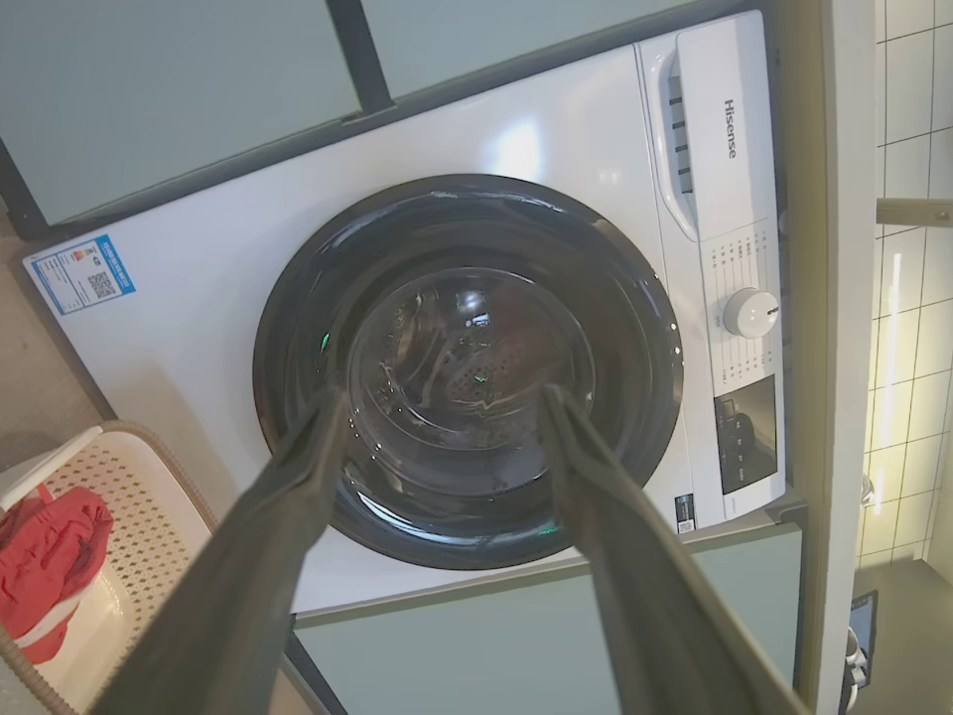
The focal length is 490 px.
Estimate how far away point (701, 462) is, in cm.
60.6
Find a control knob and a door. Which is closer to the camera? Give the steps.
Control knob: pixel (749, 313), depth ~ 52.4 cm
Door: pixel (469, 367), depth ~ 58.2 cm
Comparison: 52.4 < 58.2
Closer: control knob
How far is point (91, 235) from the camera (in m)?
0.527
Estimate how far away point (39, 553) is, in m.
0.379
